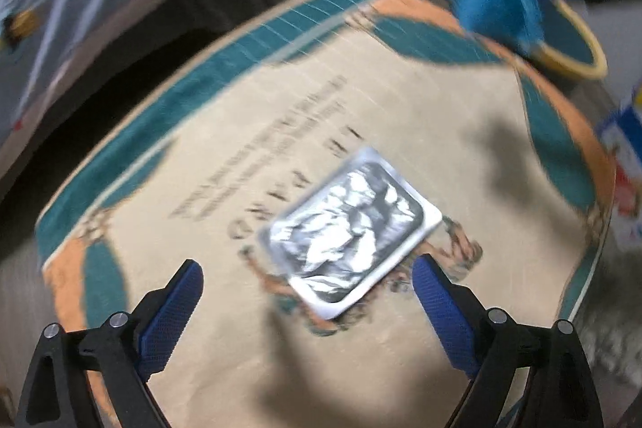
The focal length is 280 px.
Input: Checking: how far is the rug at 354,64 from my camera right now?
Output: 21.7 cm.
Input: What is the real-world size of the foil tray at 349,232 at its longest?
Output: 9.7 cm.
